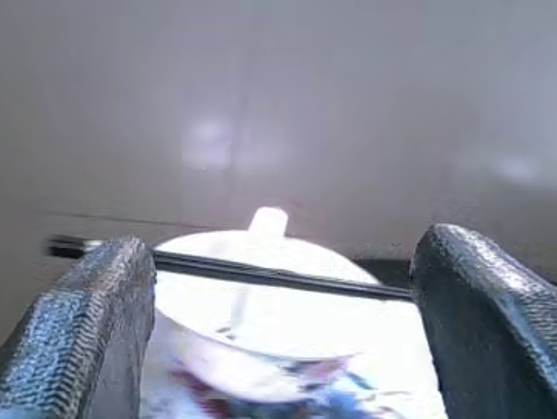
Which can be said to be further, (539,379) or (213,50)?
(213,50)

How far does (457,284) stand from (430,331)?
1.5cm

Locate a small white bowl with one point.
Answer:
(254, 339)

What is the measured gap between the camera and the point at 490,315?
0.074m

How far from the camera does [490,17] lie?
0.513 m

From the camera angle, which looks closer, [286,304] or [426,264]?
[426,264]

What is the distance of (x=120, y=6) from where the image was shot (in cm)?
42.6

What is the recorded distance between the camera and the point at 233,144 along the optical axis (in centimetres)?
48.7

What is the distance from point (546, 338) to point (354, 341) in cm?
27.0

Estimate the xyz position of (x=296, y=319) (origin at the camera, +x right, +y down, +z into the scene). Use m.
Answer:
(0.009, 0.058, 0.334)

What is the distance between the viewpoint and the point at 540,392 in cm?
6.4

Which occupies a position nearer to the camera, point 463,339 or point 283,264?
point 463,339

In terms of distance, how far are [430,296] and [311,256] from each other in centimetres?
27.4

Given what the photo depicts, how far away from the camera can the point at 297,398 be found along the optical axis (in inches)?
11.98

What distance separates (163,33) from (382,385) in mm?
280

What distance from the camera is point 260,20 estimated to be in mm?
459

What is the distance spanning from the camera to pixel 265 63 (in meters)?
0.472

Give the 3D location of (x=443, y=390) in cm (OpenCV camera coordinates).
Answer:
(2.4, 2.6, 9.1)
